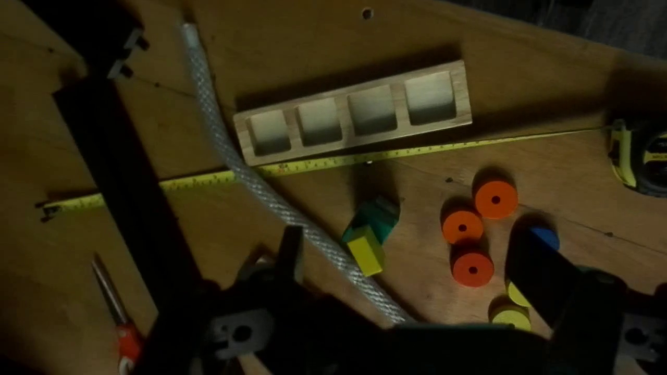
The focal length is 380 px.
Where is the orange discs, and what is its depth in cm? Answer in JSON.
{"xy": [483, 209], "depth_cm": 34.3}
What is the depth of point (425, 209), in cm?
36.5
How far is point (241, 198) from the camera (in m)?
0.404
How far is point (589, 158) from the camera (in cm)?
32.2
